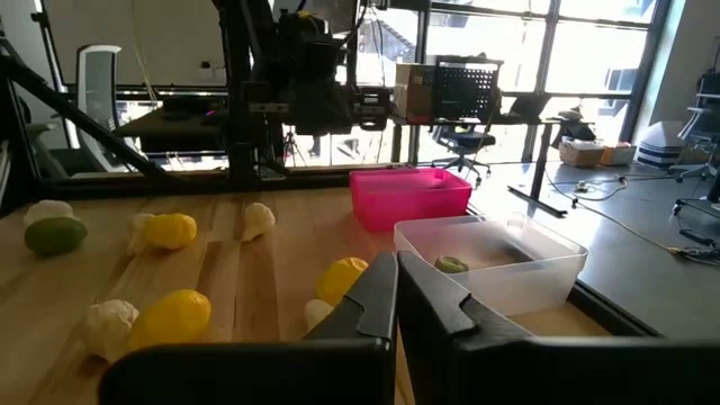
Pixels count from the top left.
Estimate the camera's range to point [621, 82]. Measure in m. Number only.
4.454
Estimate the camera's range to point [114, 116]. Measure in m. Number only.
2.094
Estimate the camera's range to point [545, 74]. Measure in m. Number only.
4.159
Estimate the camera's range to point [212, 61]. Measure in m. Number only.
3.360
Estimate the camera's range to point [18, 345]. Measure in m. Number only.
0.319
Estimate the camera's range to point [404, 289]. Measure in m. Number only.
0.086
